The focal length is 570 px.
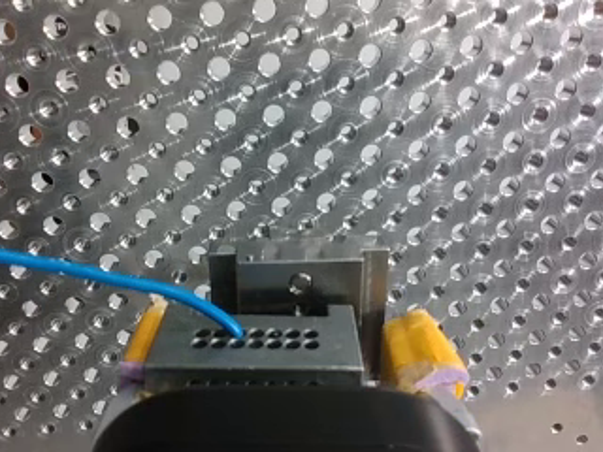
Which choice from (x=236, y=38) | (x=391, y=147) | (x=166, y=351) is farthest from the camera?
(x=391, y=147)

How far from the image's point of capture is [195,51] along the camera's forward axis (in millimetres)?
219

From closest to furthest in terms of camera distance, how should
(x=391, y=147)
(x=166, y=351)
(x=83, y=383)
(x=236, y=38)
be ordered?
(x=166, y=351) → (x=236, y=38) → (x=391, y=147) → (x=83, y=383)

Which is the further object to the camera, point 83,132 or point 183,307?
point 83,132

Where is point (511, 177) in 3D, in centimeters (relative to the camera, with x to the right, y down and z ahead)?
(9.0, -2.0, 24.7)

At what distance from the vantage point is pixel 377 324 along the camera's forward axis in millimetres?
133

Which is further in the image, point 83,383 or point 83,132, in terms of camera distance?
point 83,383

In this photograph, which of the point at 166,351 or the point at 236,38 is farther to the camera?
the point at 236,38

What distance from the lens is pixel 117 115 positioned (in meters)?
0.226

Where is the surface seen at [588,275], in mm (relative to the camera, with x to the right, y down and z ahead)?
(132, 23, 267)

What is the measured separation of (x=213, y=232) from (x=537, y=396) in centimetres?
18.4

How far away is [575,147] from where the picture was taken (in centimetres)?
24.4

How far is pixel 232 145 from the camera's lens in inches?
9.19

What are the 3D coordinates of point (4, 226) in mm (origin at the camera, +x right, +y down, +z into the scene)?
(-128, 0, 242)

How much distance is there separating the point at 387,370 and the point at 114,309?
6.62 inches

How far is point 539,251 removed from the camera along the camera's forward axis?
26.1cm

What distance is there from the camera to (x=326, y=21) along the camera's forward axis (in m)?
0.218

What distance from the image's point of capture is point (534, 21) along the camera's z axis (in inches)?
8.84

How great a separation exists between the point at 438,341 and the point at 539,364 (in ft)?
0.611

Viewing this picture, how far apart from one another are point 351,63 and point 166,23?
0.072 metres

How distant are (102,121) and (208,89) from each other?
44 millimetres

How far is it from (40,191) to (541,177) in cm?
21.2

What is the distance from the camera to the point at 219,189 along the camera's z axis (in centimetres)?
24.0
